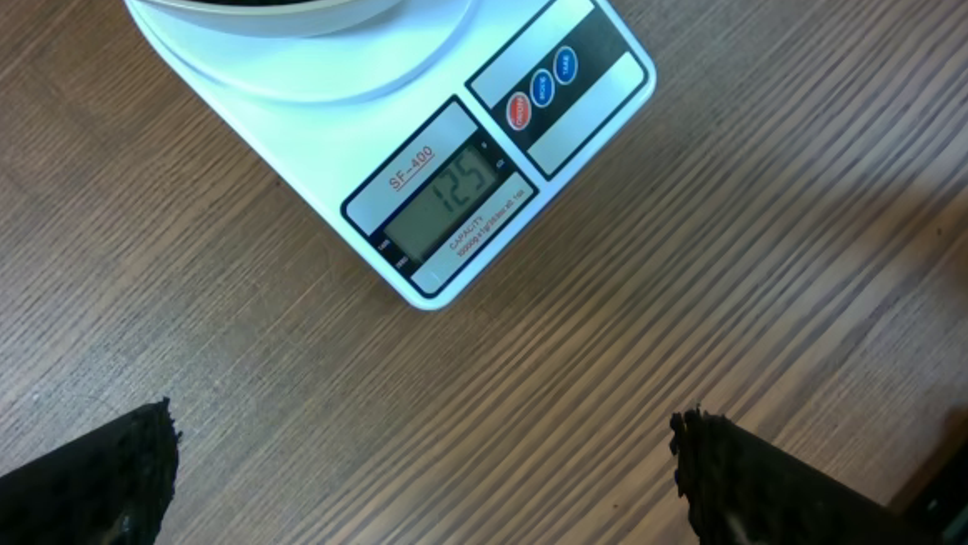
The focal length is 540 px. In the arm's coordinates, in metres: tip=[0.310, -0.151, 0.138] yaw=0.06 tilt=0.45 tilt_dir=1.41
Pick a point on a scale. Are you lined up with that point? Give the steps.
Scale: pixel (429, 117)
Spot straight below the gripper: (402, 315)
Error right in the picture ≈ 0.009 m
Error up in the picture ≈ 0.085 m
Picture right, in the arm's axes = (cos(yaw), sin(yaw)) = (cos(0.06), sin(0.06)) = (0.998, 0.060)
Picture up, in the arm's axes = (-sin(yaw), cos(yaw)) = (-0.060, 0.998)
Move = error right × picture right + error up × picture up = 0.009 × (0.998, 0.060) + 0.085 × (-0.060, 0.998) = (0.004, 0.085) m
Target = tip + move = (0.310, -0.151) + (0.004, 0.085) = (0.314, -0.066) m
Distance to move = √(0.004² + 0.085²) = 0.085 m
Lined up (within 0.02 m)? 0.085 ≥ 0.02, so no
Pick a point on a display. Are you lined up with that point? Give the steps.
Display: pixel (444, 202)
Spot straight below the gripper: (402, 315)
Error right in the picture ≈ 0.016 m
Error up in the picture ≈ 0.050 m
Picture right, in the arm's axes = (cos(yaw), sin(yaw)) = (cos(0.06), sin(0.06)) = (0.998, 0.060)
Picture up, in the arm's axes = (-sin(yaw), cos(yaw)) = (-0.060, 0.998)
Move = error right × picture right + error up × picture up = 0.016 × (0.998, 0.060) + 0.050 × (-0.060, 0.998) = (0.013, 0.051) m
Target = tip + move = (0.310, -0.151) + (0.013, 0.051) = (0.323, -0.100) m
Distance to move = √(0.013² + 0.051²) = 0.053 m
Lined up (within 0.02 m)? 0.053 ≥ 0.02, so no
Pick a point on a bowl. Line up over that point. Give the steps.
Bowl: pixel (310, 19)
Spot straight below the gripper: (402, 315)
Error right in the picture ≈ -0.029 m
Error up in the picture ≈ 0.093 m
Picture right, in the arm's axes = (cos(yaw), sin(yaw)) = (cos(0.06), sin(0.06)) = (0.998, 0.060)
Picture up, in the arm's axes = (-sin(yaw), cos(yaw)) = (-0.060, 0.998)
Move = error right × picture right + error up × picture up = -0.029 × (0.998, 0.060) + 0.093 × (-0.060, 0.998) = (-0.035, 0.091) m
Target = tip + move = (0.310, -0.151) + (-0.035, 0.091) = (0.275, -0.060) m
Distance to move = √((-0.035)² + 0.091²) = 0.097 m
Already lined up (within 0.02 m)? 0.097 ≥ 0.02, so no
